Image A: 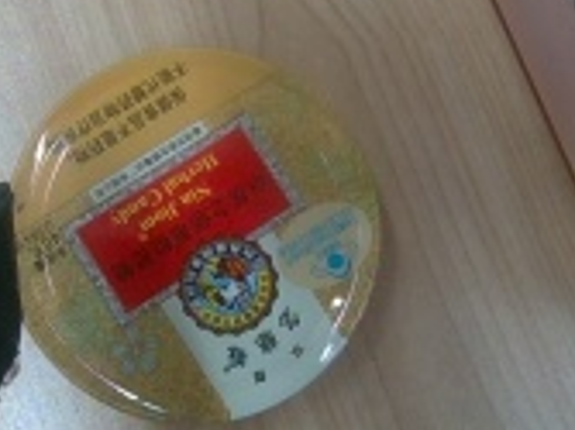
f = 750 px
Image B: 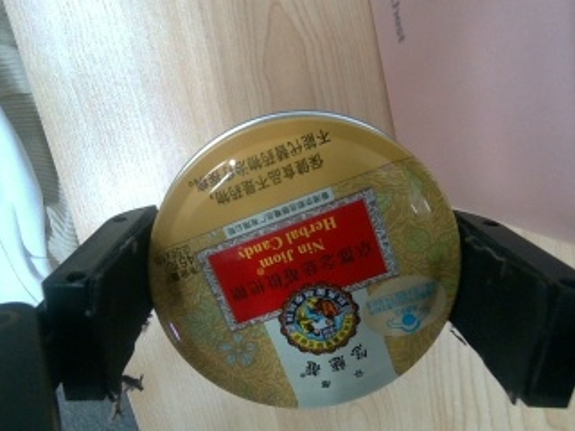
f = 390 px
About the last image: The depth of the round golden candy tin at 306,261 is 8 cm.
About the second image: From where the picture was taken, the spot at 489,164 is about 14 cm away.
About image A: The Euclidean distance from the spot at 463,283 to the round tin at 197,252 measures 6 cm.
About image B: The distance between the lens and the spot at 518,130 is 12 cm.
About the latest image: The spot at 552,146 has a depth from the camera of 11 cm.
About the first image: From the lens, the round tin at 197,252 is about 14 cm away.
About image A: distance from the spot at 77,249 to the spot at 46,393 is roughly 4 cm
